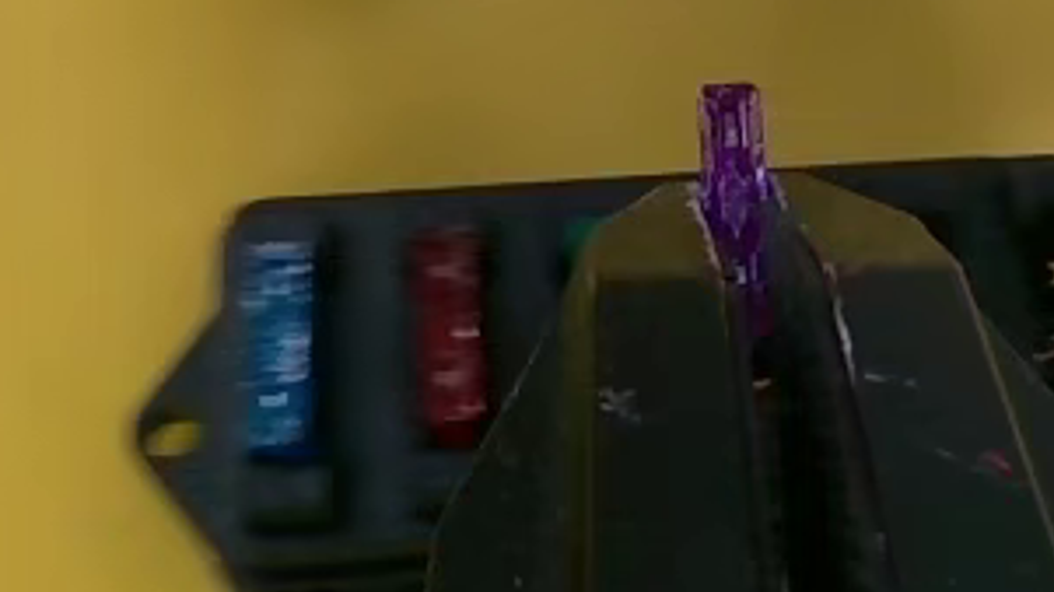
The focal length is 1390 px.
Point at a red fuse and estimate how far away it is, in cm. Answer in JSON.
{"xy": [446, 253], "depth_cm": 13.8}
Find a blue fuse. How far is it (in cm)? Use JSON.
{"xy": [274, 267], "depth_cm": 13.7}
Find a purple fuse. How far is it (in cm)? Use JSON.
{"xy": [733, 148], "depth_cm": 10.7}
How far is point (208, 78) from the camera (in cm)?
16.4
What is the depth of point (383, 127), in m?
0.164
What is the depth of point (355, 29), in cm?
16.9
